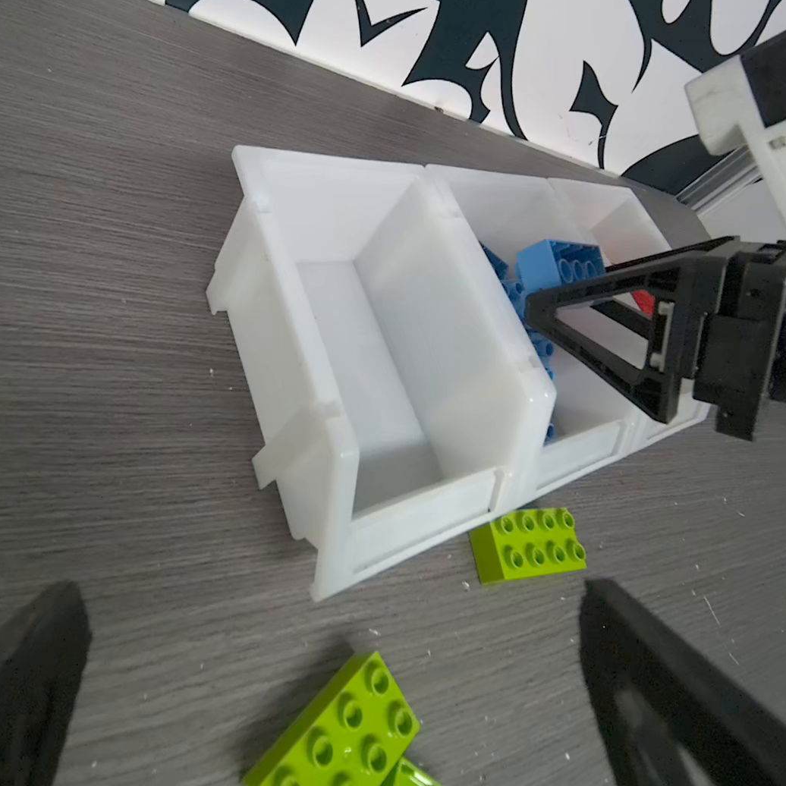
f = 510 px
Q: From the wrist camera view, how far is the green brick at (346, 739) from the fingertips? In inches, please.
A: 5.3
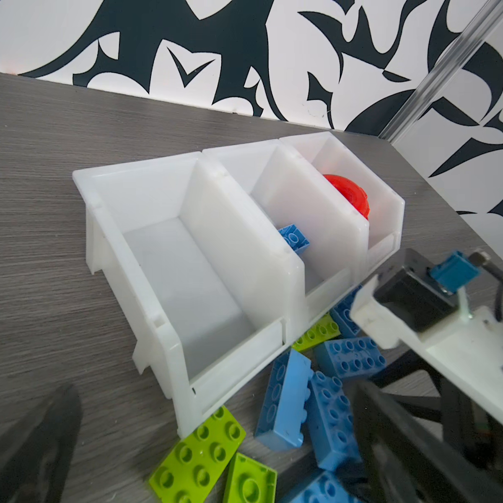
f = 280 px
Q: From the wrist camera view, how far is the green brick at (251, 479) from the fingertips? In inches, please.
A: 5.5
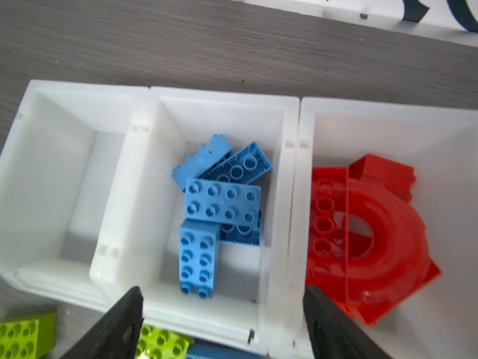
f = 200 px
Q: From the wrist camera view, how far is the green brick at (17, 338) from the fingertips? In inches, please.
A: 9.5
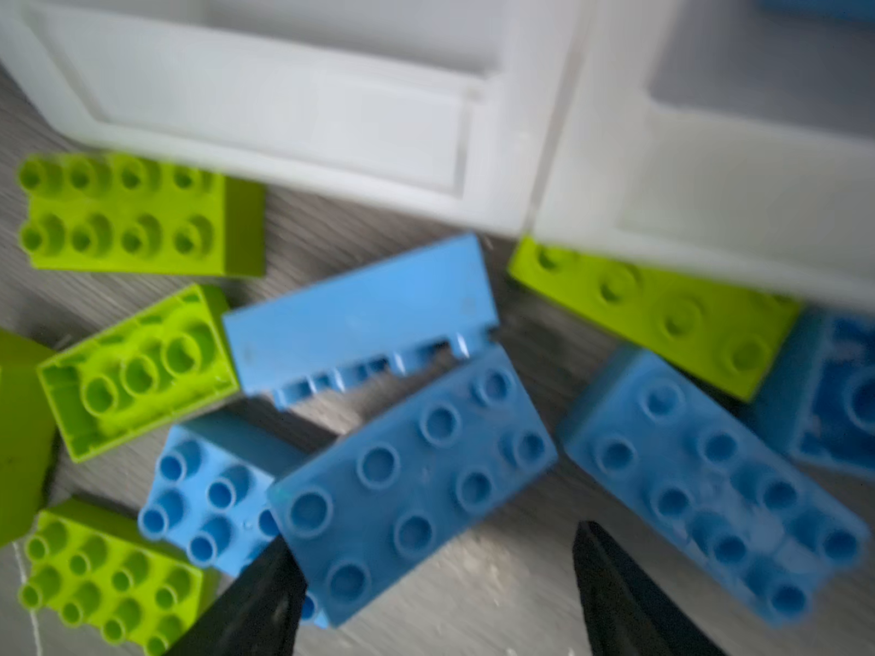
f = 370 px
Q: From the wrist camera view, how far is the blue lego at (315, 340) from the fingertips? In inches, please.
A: 2.2
